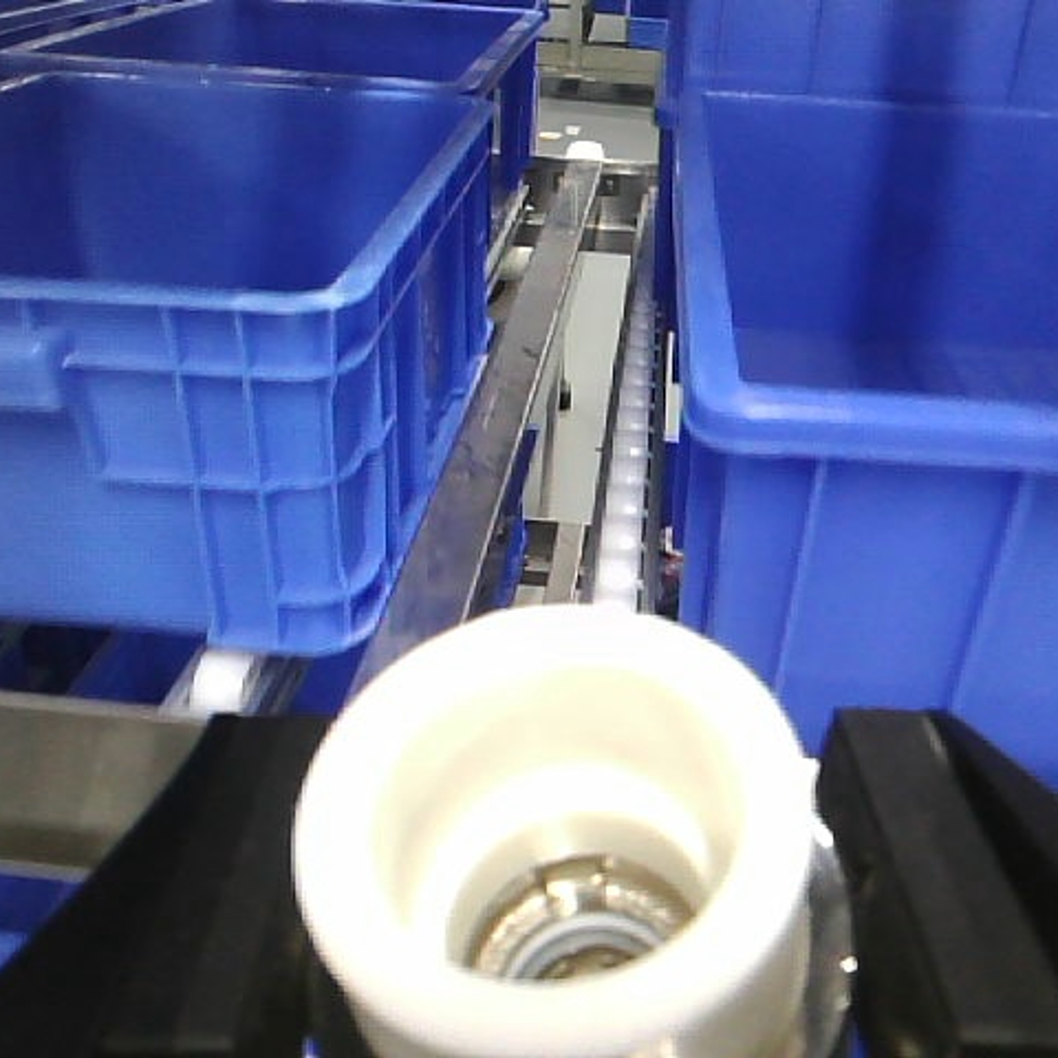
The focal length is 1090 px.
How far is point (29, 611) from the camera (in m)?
0.483
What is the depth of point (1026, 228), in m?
0.757
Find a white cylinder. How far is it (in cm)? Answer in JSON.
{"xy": [569, 737], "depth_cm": 11.0}
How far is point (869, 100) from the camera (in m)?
0.734
